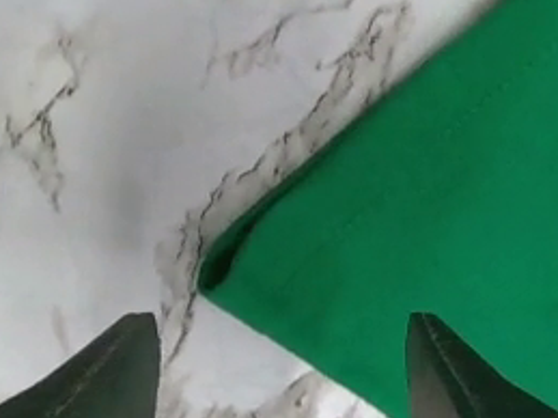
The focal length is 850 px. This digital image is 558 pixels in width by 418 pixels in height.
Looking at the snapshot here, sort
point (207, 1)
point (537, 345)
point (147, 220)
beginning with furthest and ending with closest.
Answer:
point (537, 345), point (147, 220), point (207, 1)

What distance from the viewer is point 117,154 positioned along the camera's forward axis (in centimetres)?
15.9

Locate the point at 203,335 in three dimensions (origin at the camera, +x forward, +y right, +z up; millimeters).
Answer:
(185, -16, -27)

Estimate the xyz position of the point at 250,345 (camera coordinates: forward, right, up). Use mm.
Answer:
(189, -6, -30)

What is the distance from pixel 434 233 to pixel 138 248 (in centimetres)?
6.2

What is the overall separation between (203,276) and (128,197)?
2.3 cm

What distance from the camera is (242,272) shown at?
0.171 m

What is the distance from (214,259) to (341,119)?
38mm

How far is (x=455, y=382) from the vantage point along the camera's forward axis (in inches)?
4.21

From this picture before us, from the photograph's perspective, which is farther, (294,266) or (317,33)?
(294,266)

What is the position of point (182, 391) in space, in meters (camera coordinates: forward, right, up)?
(0.192, -0.022, -0.041)

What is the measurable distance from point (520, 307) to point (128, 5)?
0.365 feet

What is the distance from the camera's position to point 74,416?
99 mm

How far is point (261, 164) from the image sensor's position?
16.6cm

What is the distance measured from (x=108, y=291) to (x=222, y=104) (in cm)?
4.7

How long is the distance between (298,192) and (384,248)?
2.5 cm

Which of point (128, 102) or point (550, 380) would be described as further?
point (550, 380)

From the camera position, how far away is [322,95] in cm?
16.0

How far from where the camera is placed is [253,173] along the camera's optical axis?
6.54 inches

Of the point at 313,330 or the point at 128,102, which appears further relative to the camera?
the point at 313,330

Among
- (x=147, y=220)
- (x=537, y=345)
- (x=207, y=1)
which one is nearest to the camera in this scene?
(x=207, y=1)

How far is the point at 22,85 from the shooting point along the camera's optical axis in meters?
0.150

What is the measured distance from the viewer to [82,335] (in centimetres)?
17.9
